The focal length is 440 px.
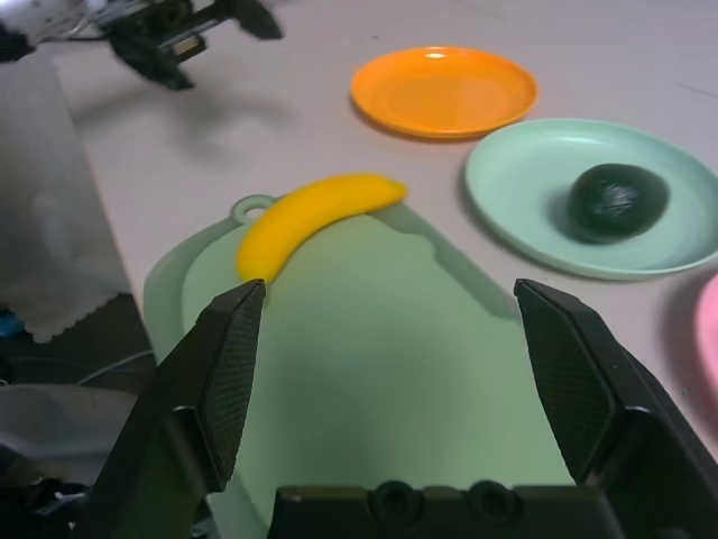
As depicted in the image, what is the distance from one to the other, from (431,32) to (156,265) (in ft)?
1.630

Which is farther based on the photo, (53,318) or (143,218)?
(53,318)

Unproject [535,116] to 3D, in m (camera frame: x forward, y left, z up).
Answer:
(0.449, -0.186, 0.154)

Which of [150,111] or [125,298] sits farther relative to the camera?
[125,298]

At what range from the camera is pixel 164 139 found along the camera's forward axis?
18.22 inches

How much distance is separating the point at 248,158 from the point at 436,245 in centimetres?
21.1

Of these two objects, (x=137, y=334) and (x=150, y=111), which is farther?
(x=137, y=334)

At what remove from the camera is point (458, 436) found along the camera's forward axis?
0.230 m

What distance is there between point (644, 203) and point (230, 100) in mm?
431

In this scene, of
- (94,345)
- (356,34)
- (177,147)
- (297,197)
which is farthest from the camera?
(94,345)

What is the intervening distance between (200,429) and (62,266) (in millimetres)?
1446

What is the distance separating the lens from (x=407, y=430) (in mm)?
232

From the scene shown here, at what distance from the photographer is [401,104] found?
479 mm

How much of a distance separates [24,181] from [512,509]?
4.411ft

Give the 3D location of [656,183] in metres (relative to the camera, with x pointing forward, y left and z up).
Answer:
(0.290, -0.202, 0.056)

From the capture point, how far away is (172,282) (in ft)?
1.071

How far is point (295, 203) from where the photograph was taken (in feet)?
1.099

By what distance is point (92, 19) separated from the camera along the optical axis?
1.144 ft

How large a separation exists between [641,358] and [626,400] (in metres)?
0.219

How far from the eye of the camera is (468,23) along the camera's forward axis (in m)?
0.625

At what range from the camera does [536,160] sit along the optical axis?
0.388 metres

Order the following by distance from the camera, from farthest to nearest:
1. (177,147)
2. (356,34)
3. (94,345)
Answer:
(94,345)
(356,34)
(177,147)

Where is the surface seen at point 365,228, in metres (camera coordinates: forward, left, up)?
(0.344, -0.009, 0.030)
